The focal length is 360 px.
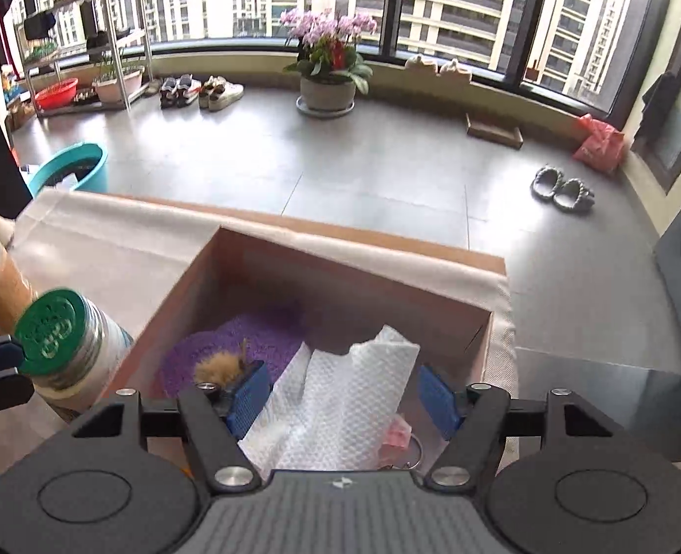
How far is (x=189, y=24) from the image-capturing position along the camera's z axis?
5.523ft

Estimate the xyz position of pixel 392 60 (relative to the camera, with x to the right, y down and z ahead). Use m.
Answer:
(0.270, -1.124, 1.667)

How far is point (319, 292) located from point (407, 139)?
1407 millimetres

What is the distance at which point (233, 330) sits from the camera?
0.231 m

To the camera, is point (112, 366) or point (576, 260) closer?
point (112, 366)

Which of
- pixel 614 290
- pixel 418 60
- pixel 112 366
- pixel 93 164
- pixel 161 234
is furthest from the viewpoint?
pixel 418 60

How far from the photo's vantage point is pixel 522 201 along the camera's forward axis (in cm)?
129.0

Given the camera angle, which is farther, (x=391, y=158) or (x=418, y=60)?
(x=418, y=60)

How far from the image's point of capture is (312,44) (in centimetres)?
136.2

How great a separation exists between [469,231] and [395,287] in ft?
3.306

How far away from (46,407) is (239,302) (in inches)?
7.36

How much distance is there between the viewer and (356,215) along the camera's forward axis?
1.161m

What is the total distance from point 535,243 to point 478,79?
1.034 metres

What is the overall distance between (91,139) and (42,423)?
1.834 meters

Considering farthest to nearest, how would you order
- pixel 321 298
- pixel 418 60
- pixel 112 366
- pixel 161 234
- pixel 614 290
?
pixel 418 60 → pixel 614 290 → pixel 161 234 → pixel 321 298 → pixel 112 366

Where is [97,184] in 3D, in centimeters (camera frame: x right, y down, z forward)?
(-85.7, -32.8, 106.5)

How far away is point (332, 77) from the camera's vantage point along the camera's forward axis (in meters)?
1.443

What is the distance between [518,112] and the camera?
5.401ft

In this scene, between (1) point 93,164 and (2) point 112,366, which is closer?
(2) point 112,366

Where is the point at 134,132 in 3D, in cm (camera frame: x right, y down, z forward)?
(-100.3, -70.7, 149.2)

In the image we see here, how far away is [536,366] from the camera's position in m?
0.844

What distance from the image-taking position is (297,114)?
1586 millimetres

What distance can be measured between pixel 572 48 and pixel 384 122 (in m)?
1.156
